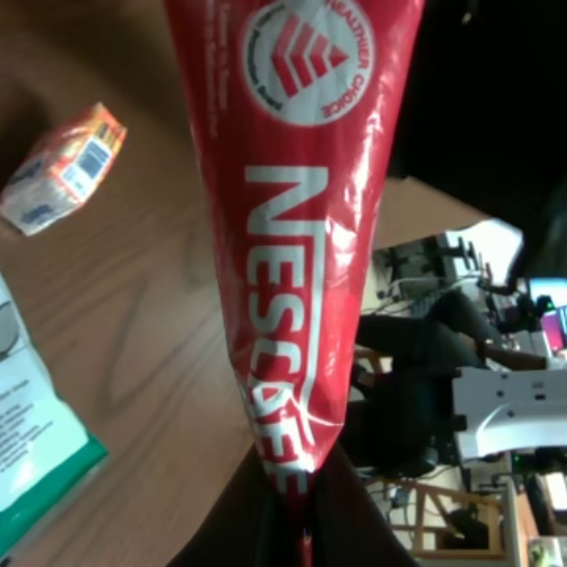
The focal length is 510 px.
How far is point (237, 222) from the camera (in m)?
0.07
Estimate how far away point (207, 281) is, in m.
0.46
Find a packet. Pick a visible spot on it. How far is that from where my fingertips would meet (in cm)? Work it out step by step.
Where the fingertips would meet: pixel (284, 465), depth ≈ 9.5 cm
Packet: pixel (52, 186), depth ≈ 26.4 cm
Ahead = object depth − fingertip depth = 26.4 − 9.5 = 16.9 cm
Right of the fingertips ≈ -12.2 cm
Down from the fingertips ≈ -8.4 cm
Total distance = √(ahead² + right² + down²) = √(16.9² + (-12.2)² + (-8.4)²) = 22.5 cm
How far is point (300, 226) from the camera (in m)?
0.07
